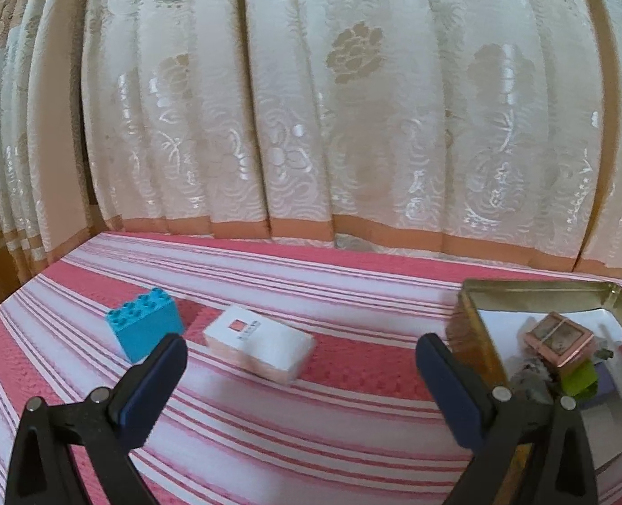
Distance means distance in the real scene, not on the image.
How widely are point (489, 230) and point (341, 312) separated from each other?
247 mm

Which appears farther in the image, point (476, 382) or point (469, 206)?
point (469, 206)

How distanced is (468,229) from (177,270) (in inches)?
15.71

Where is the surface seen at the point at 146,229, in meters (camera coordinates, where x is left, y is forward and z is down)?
(0.306, 0.446, -0.043)

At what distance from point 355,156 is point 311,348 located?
0.821 ft

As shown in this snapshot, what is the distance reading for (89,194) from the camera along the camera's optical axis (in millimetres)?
443

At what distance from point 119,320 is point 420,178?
1.153ft

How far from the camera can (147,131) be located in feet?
1.14

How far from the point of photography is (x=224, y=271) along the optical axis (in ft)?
1.09

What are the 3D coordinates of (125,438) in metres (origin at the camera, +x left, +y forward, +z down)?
(0.052, 0.051, 0.053)

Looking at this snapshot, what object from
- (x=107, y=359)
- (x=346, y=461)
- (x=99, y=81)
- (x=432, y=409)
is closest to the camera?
(x=346, y=461)

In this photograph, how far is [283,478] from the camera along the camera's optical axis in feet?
0.40

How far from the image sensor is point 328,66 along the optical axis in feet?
1.00

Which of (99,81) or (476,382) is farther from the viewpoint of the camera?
(99,81)

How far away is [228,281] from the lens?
31.1cm

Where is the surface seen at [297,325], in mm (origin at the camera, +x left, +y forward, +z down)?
(12, 247, 67)

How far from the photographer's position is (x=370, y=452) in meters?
0.14

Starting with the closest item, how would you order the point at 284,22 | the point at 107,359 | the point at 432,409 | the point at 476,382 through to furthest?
the point at 476,382 → the point at 432,409 → the point at 107,359 → the point at 284,22

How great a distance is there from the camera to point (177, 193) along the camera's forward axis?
399mm

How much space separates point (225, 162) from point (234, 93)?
0.10 meters

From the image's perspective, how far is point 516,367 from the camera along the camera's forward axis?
0.17 m

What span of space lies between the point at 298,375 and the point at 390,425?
2.99 inches
